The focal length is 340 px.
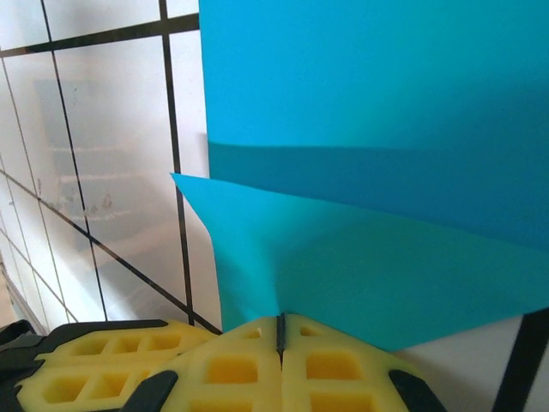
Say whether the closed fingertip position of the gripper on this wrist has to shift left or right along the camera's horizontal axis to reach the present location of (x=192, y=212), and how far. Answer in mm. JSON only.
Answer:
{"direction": "left", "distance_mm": 29}

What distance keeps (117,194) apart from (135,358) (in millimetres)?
77

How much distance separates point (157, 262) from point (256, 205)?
73mm

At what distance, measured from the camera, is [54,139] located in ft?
0.636

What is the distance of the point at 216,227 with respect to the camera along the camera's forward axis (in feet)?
0.343

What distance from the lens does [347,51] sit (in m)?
0.062

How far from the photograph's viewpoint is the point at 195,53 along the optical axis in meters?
0.092

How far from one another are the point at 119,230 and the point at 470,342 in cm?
14.9

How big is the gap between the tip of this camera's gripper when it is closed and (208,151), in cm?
5.5

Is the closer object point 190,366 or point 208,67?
point 190,366

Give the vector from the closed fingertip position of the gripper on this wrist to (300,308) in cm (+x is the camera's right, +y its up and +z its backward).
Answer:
(0.5, 0.9, 0.5)

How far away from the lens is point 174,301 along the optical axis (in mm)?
141

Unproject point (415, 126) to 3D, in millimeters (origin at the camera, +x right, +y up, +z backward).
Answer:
(24, 14, -58)

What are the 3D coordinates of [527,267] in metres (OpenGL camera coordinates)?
(0.039, -0.009, -0.052)

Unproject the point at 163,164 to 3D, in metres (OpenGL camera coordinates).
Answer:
(-0.039, 0.016, -0.118)

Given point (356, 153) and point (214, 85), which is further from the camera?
point (214, 85)

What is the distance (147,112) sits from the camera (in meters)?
0.116

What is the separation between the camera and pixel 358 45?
6.1cm

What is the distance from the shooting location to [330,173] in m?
0.071

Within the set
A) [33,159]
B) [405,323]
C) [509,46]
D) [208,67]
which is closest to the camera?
[509,46]

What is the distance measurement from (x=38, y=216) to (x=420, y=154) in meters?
0.307

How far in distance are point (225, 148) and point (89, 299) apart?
0.197 meters

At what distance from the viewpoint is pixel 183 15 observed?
0.091 metres

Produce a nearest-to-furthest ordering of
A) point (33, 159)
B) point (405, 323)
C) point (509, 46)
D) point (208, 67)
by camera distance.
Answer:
point (509, 46)
point (405, 323)
point (208, 67)
point (33, 159)

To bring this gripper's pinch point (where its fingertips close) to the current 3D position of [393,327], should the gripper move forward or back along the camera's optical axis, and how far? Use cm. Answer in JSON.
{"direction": "back", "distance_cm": 2.3}

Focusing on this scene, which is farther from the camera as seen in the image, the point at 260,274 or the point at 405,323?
the point at 260,274

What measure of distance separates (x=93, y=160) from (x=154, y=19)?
8.7 centimetres
